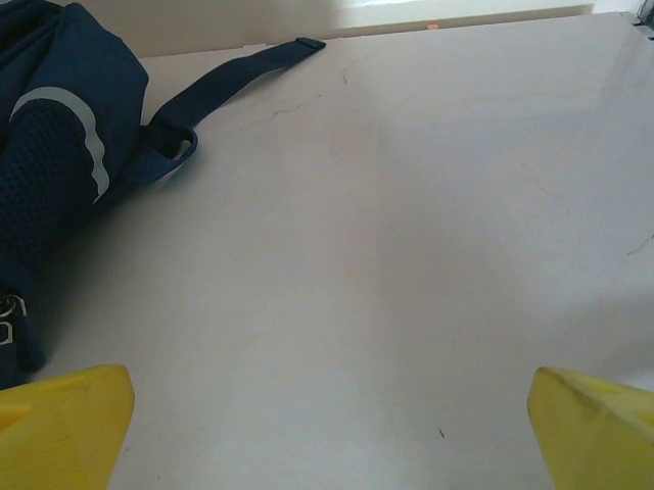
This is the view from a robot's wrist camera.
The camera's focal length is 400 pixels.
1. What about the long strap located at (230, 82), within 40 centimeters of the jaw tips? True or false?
True
